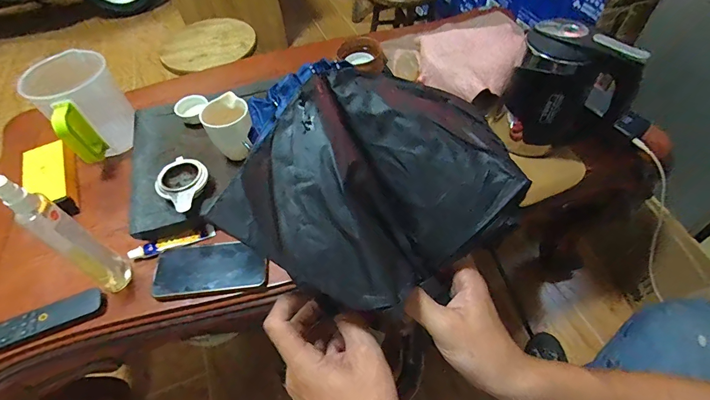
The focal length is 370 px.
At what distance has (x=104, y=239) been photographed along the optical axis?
579mm

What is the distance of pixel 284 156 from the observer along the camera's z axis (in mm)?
278

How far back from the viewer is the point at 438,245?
1.054 ft

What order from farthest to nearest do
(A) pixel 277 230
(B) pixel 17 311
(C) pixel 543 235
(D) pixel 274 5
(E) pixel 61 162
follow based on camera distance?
(D) pixel 274 5 > (C) pixel 543 235 > (E) pixel 61 162 > (B) pixel 17 311 > (A) pixel 277 230

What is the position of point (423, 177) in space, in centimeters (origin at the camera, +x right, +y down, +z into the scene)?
(5.8, -1.9, 30.9)

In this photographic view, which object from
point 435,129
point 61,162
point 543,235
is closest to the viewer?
point 435,129

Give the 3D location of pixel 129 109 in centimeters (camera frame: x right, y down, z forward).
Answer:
(-43.0, -17.2, 70.0)

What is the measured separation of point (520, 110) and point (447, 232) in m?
0.432

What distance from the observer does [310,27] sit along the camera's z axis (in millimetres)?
1762

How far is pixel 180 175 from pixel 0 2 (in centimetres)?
206.8

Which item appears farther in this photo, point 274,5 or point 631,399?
point 274,5

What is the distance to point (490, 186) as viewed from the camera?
29.6cm

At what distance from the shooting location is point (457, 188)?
30.2 centimetres

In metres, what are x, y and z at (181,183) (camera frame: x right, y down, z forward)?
(-0.276, -0.026, 0.582)

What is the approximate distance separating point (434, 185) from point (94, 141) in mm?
610

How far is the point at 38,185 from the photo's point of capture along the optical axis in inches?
23.78

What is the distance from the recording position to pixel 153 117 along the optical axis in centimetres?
67.0

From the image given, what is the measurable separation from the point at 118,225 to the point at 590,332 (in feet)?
3.322

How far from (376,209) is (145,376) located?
822 mm

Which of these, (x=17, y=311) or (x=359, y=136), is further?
(x=17, y=311)

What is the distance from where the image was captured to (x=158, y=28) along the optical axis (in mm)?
1972

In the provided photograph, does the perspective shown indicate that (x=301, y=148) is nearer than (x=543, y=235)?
Yes

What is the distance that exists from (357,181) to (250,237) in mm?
88
